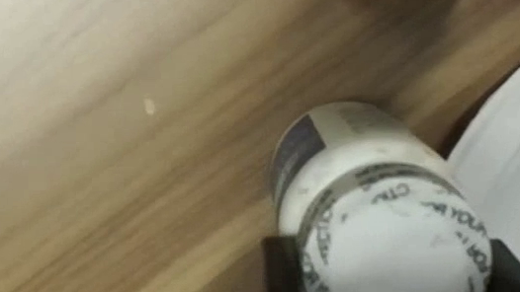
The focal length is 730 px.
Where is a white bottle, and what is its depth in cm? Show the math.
Position in the image: (375, 212)
Edge pixels: (303, 269), (450, 181)
Apparent size = √((450 - 303)² + (269 - 181)²) = 171 px
True size ≈ 3.5 cm
Depth = focal length · true size / apparent size = 730 · 3.5 / 171 = 14.9 cm
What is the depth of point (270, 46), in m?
0.220
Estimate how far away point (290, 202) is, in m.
0.165
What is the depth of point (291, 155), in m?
0.190
